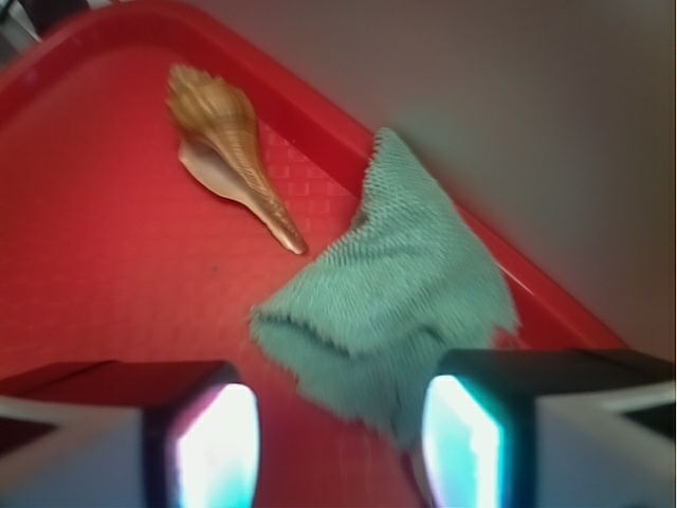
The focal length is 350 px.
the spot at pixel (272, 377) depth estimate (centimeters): 13
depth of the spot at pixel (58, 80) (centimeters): 16
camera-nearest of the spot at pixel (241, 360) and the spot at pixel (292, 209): spot at pixel (241, 360)
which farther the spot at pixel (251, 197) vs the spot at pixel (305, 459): spot at pixel (251, 197)
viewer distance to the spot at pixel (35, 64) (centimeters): 15
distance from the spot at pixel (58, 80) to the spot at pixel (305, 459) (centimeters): 21
